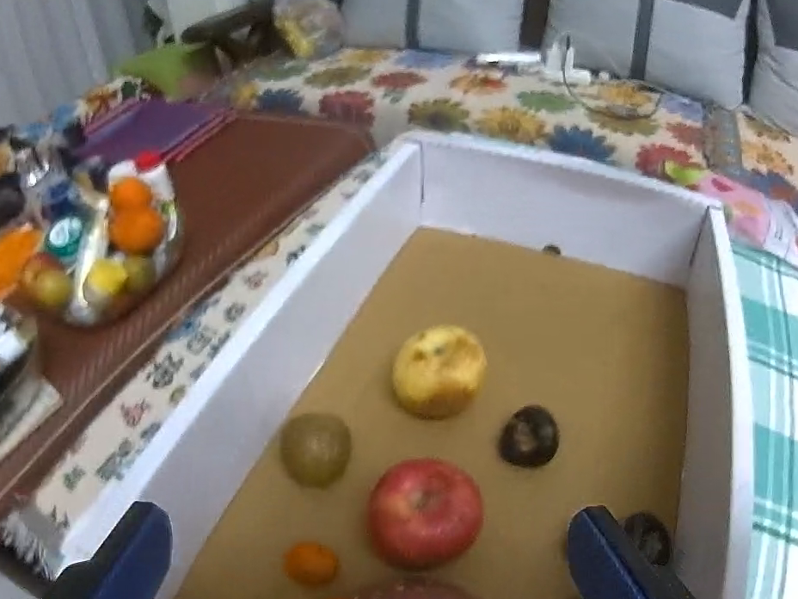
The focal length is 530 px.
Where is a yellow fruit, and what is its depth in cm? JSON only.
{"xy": [441, 365], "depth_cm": 35.6}
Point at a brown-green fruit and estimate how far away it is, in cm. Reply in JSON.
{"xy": [317, 443], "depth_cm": 33.6}
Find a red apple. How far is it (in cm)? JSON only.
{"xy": [422, 505], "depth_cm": 28.6}
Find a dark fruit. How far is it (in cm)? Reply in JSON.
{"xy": [527, 443], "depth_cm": 34.2}
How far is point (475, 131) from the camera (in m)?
0.962
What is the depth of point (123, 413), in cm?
42.3
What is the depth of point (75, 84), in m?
2.338
